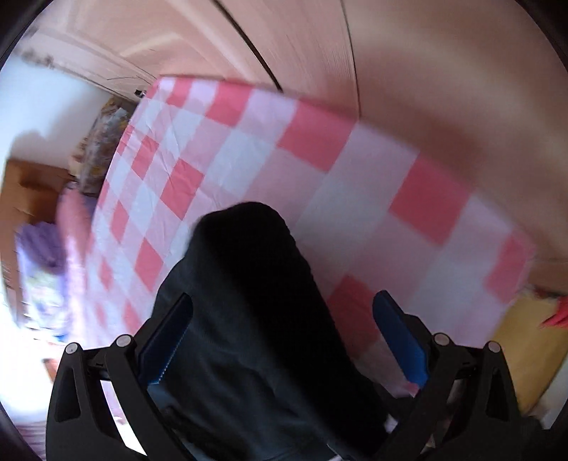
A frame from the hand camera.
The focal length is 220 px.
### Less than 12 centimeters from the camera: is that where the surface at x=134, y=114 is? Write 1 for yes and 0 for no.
0

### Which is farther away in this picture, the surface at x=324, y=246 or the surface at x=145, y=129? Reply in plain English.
Comparing how far the surface at x=324, y=246 and the surface at x=145, y=129 are from the camera, the farther is the surface at x=145, y=129.

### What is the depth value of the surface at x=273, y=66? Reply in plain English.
Measured from the camera, the surface at x=273, y=66 is 15.5 centimeters away.

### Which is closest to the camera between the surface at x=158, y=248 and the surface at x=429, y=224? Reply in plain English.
Of the surface at x=158, y=248 and the surface at x=429, y=224, the camera is closer to the surface at x=429, y=224.

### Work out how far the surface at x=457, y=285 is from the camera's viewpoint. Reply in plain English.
In camera coordinates, the surface at x=457, y=285 has a depth of 12.2 centimeters.

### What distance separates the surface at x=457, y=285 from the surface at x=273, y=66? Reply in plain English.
The Euclidean distance from the surface at x=457, y=285 to the surface at x=273, y=66 measures 23.8 centimeters.

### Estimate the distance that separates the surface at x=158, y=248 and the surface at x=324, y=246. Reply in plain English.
Straight-line distance, the surface at x=158, y=248 to the surface at x=324, y=246: 18.7 centimeters.

